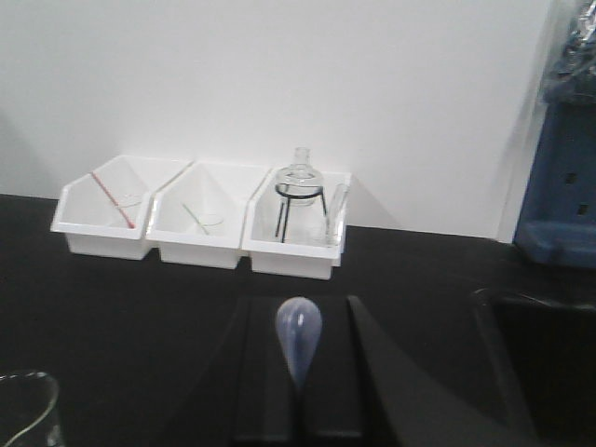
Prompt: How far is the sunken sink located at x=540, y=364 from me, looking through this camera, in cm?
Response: 58.1 centimetres

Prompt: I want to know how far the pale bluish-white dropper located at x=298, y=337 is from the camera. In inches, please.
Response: 3.9 inches

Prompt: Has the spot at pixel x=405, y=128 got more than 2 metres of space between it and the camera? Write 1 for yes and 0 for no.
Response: 0

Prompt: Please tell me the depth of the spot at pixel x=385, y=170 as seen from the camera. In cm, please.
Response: 87.7 centimetres

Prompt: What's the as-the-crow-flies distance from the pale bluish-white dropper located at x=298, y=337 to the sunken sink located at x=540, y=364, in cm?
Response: 59.5 centimetres

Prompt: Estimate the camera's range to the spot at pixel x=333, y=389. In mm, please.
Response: 86 millimetres

